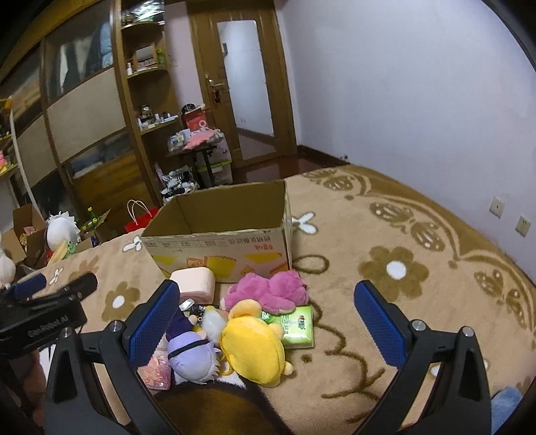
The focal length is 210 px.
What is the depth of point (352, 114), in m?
1.372
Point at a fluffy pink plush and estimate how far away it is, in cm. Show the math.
Position in the image: (268, 291)
Edge pixels: (223, 296), (307, 290)
Size in the image = sqrt((307 - 223)**2 + (296 - 290)**2) = 84 px
True size ~ 11.3 cm
Distance from the camera = focal length * true size / size in the image = 210 * 11.3 / 84 = 28.2 cm
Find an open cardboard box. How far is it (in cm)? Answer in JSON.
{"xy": [220, 247], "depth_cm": 28.4}
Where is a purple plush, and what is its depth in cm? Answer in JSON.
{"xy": [190, 354], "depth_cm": 19.4}
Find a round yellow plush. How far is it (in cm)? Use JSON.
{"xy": [254, 348], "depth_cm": 17.8}
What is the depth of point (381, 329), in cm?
7.3
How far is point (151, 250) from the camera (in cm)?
31.1
